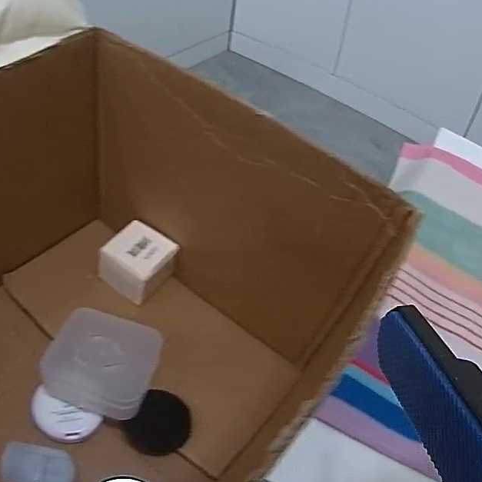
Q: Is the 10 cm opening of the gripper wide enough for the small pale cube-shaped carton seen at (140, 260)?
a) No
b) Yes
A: b) Yes
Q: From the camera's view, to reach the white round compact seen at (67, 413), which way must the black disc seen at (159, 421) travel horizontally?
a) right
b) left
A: b) left
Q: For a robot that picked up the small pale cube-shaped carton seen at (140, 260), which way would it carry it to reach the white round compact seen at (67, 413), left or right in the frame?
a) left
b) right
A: a) left
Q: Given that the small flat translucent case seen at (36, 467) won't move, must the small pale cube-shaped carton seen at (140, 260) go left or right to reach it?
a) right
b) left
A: b) left
